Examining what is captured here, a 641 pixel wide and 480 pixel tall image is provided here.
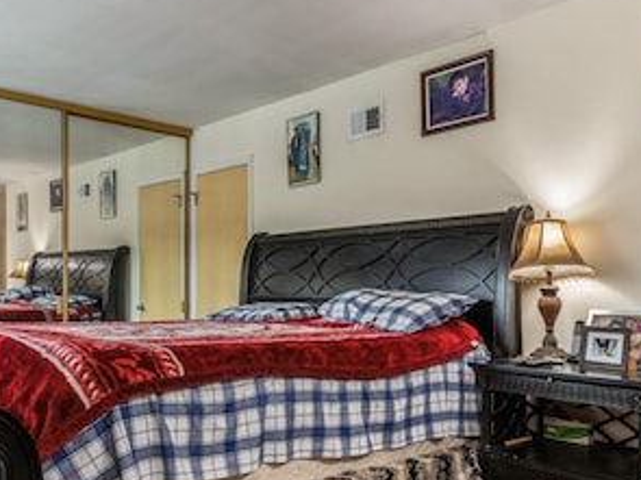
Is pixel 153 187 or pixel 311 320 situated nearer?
pixel 311 320

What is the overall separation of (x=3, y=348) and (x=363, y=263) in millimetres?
2266

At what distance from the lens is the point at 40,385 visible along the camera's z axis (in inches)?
73.4

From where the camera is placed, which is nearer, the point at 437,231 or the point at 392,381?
the point at 392,381

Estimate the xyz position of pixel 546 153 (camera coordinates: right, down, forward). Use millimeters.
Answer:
(1105, -416, 3341)

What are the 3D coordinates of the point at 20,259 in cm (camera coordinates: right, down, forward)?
(-208, 15, 468)

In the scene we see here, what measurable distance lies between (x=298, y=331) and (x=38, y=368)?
128 centimetres

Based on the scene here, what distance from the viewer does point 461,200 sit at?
3730 millimetres

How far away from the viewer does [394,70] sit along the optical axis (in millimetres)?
4162

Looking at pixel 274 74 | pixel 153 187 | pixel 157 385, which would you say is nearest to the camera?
pixel 157 385

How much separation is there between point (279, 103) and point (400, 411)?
2.91 m

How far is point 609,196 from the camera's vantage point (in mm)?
3062

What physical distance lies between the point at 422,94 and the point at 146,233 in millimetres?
2545

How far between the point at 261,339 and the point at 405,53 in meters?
2.22

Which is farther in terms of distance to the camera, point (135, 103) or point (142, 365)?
point (135, 103)

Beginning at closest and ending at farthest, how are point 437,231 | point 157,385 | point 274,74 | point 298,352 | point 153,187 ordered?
point 157,385 → point 298,352 → point 437,231 → point 274,74 → point 153,187

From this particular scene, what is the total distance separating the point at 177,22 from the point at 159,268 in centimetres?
239

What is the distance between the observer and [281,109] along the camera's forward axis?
16.3 ft

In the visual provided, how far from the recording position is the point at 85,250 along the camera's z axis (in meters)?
4.99

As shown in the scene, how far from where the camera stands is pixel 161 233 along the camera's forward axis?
5487 millimetres

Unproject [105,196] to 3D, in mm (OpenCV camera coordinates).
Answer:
(-1630, -315, 5162)

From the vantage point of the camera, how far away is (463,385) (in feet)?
9.54

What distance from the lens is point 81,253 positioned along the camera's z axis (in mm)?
4980
